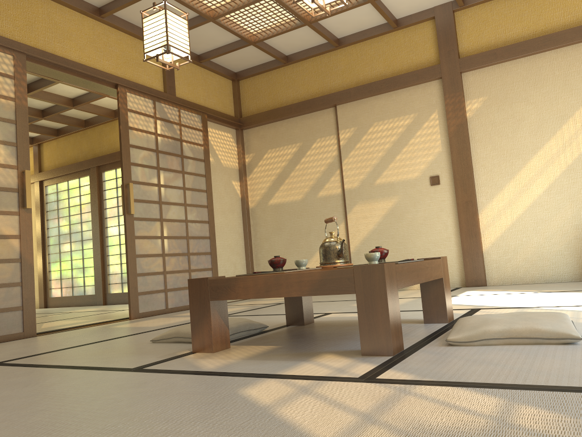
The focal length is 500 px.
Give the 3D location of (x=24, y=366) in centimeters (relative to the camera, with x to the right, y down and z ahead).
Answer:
(-129, 71, 244)

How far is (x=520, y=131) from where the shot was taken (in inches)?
197

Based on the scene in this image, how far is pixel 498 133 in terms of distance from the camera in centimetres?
510

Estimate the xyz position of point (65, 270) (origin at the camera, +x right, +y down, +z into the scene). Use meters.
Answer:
(-3.82, 0.88, 8.54)

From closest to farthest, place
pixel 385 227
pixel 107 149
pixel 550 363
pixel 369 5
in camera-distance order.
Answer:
pixel 550 363 < pixel 369 5 < pixel 385 227 < pixel 107 149

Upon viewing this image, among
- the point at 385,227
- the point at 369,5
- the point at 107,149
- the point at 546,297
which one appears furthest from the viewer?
the point at 107,149

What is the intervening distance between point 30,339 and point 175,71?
339 centimetres

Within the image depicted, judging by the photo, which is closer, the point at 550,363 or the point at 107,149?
the point at 550,363

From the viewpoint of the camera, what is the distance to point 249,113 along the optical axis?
668 cm

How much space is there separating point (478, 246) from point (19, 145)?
14.0ft

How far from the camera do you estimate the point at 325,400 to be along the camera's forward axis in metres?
1.37

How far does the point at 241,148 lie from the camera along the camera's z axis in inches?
261

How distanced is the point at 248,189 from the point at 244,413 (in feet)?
17.8

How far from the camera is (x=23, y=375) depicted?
2171 millimetres

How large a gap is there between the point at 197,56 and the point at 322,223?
8.24 ft

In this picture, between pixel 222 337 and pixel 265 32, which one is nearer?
pixel 222 337

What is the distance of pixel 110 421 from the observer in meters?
1.35

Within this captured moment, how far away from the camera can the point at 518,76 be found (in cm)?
502

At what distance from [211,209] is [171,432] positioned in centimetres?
477

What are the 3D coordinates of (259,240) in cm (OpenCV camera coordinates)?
(-41, 29, 657)

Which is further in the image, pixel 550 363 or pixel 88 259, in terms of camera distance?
pixel 88 259

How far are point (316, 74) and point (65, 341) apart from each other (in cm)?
425

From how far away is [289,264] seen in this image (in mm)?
6325
